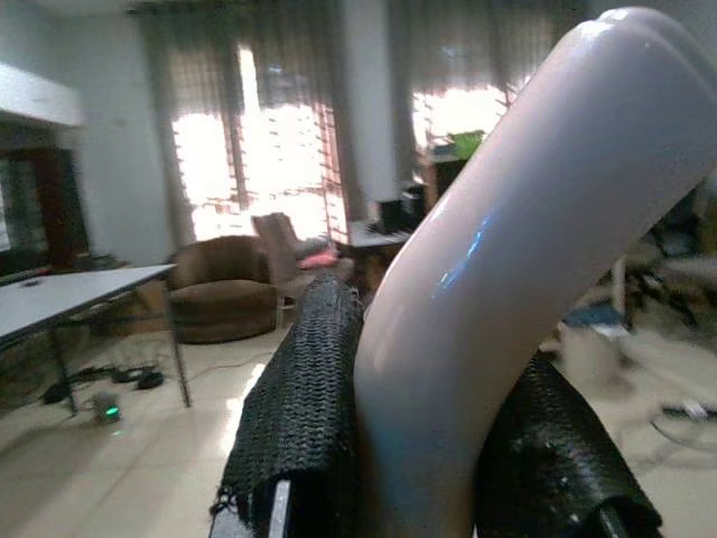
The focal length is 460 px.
[INFO] the spot at x=437, y=223 depth (from camera) (inches): 3
